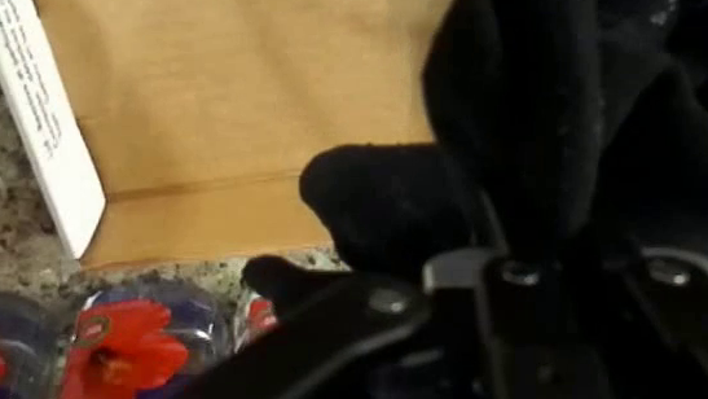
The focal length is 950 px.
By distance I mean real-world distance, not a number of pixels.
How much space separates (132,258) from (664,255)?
0.246 m

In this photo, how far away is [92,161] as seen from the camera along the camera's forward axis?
364mm

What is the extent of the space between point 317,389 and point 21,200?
297mm

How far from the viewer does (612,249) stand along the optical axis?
0.461ft

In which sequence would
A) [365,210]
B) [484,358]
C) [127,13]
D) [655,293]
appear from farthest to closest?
[127,13] > [365,210] > [655,293] > [484,358]

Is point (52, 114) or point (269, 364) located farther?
point (52, 114)

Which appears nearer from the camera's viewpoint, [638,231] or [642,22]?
[638,231]

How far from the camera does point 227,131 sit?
14.11 inches

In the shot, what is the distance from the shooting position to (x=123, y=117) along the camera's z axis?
0.353m

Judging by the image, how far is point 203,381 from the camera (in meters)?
0.107

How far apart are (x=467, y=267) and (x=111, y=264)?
0.234 metres

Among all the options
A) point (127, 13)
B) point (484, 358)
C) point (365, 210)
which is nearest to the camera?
point (484, 358)

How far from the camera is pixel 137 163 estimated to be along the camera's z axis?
1.198ft

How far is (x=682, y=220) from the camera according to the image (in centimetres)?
14.4

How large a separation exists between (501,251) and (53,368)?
0.937 ft

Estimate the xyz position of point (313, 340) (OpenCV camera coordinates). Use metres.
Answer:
(-0.005, 0.017, 0.114)

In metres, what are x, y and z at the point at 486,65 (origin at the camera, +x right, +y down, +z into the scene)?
(0.020, -0.021, 0.145)

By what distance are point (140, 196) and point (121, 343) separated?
5.7 centimetres

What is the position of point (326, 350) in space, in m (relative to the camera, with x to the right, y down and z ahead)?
(-0.003, 0.017, 0.112)

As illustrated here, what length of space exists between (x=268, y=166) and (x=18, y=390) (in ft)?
0.415

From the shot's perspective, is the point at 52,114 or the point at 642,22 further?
the point at 52,114

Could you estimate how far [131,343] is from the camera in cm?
36.9

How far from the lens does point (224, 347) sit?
0.382m
